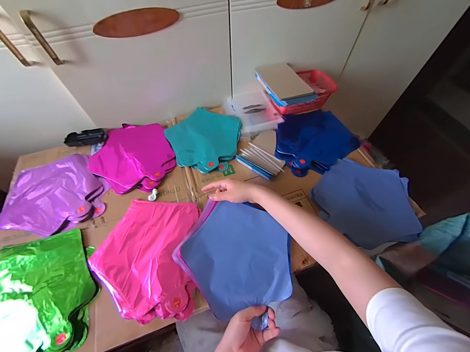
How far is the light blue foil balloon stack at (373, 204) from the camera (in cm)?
51.2
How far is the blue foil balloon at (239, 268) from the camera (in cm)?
44.3
